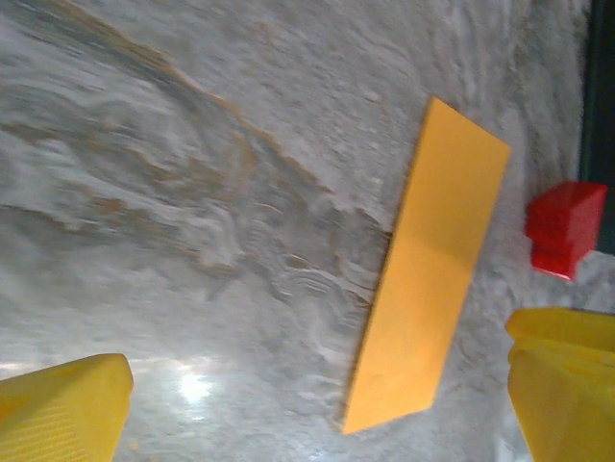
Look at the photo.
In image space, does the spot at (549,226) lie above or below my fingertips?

The spot at (549,226) appears above the fingertips in the picture.

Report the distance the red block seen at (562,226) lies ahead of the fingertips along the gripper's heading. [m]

0.204 m.

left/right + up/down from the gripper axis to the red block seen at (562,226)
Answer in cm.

Shift 19.6 cm right and 5.3 cm down.

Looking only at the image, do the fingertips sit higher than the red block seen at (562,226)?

No.

